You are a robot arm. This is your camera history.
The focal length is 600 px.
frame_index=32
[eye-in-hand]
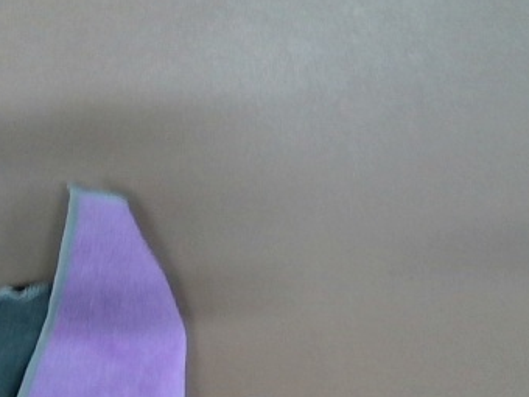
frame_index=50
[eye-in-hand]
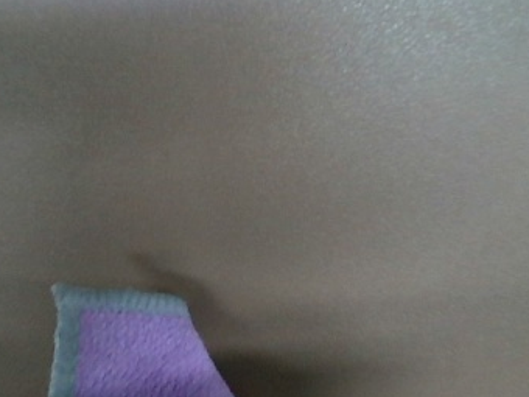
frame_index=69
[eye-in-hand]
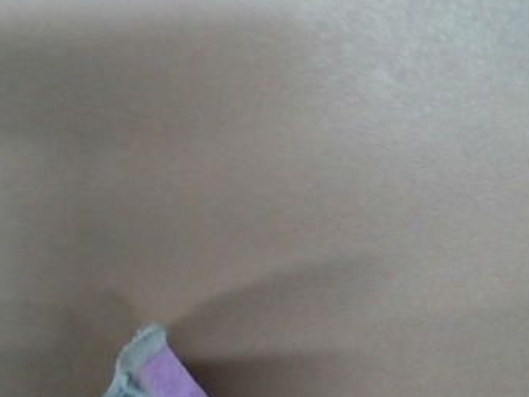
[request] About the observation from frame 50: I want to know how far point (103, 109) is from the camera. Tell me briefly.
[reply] Roughly 14.9 centimetres.
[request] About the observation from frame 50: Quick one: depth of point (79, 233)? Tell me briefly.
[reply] Roughly 15.7 centimetres from the viewpoint.
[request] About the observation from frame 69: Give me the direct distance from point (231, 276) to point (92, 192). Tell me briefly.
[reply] 4.5 centimetres or so.
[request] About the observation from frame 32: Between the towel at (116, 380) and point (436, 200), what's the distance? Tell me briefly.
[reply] 22.8 centimetres
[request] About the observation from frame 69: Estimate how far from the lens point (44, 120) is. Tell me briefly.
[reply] Around 15.7 centimetres.
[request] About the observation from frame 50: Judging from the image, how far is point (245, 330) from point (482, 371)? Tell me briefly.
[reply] It's about 6.8 centimetres.
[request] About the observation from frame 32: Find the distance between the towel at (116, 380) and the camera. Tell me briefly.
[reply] 36.9 centimetres, roughly.
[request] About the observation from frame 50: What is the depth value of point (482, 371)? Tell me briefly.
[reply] Approximately 17.1 centimetres.
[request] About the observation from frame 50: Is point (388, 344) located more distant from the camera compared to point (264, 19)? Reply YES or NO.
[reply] YES
